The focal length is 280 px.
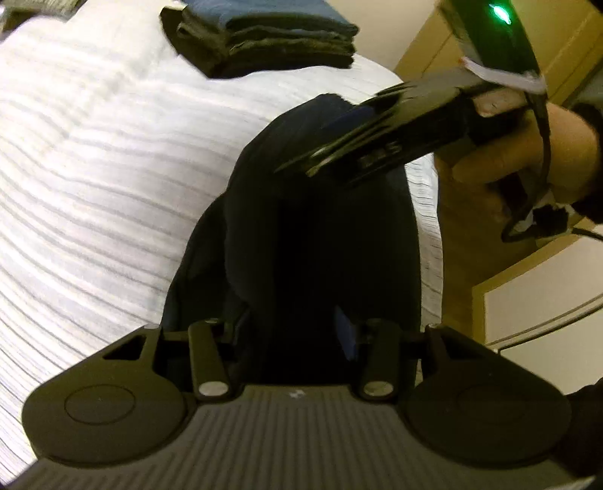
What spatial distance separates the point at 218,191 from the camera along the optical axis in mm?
258

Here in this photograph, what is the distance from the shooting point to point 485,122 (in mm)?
133

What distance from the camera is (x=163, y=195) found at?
23.6cm

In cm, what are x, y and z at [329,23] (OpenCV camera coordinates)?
(5.3, -43.6, 41.3)

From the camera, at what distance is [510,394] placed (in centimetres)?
4.7

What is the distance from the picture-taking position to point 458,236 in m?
1.30

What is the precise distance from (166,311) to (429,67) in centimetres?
137.0

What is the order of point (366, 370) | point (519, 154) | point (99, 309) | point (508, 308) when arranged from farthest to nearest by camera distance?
1. point (508, 308)
2. point (99, 309)
3. point (519, 154)
4. point (366, 370)

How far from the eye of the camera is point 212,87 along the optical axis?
33.4 centimetres

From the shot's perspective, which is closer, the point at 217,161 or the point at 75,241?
the point at 75,241

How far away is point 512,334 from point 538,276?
25.5 cm

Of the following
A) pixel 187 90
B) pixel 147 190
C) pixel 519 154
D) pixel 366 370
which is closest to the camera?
pixel 366 370

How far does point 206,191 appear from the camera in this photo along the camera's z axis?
25.4 centimetres

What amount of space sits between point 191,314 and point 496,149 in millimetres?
226

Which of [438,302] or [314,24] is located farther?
[314,24]

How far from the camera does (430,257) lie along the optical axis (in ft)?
1.02

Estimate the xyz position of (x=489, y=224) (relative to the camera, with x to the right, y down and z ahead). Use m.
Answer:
(1.194, -0.147, 1.487)

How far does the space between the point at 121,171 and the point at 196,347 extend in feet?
0.78

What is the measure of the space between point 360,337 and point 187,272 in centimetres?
14.0

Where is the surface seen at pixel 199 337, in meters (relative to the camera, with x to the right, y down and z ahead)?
(-0.034, 0.030, 0.084)

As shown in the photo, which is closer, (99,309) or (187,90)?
(99,309)

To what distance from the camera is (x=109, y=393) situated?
0.05 metres

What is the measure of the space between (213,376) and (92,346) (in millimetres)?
169
